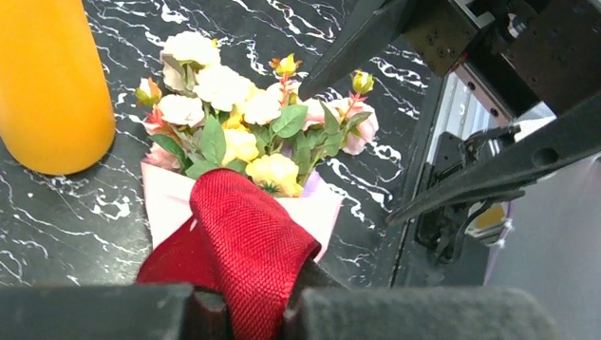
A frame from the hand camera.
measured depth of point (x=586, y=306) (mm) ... 645
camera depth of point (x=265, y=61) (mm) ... 621
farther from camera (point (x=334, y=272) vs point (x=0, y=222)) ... point (x=334, y=272)
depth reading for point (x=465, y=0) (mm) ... 216
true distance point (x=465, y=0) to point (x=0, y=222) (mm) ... 476
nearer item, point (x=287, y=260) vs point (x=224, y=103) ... point (x=287, y=260)
